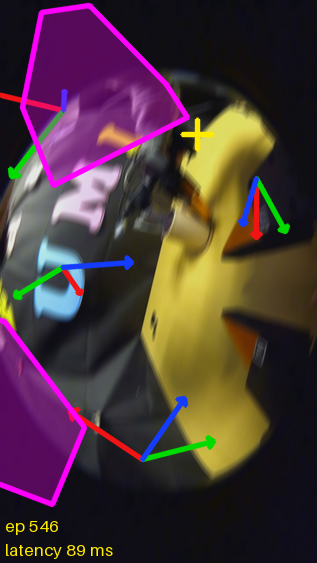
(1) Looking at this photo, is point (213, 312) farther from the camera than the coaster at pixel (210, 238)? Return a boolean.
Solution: False
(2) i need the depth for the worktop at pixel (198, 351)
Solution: 0.265 m.
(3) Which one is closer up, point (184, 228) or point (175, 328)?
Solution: Point (184, 228).
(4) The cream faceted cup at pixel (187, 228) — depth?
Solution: 0.285 m.
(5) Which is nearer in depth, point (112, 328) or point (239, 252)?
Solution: Point (239, 252).
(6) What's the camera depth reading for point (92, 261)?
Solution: 0.508 m.
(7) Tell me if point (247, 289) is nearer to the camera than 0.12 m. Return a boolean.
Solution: False
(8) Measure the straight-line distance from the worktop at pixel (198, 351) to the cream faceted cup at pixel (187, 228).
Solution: 0.266 m.
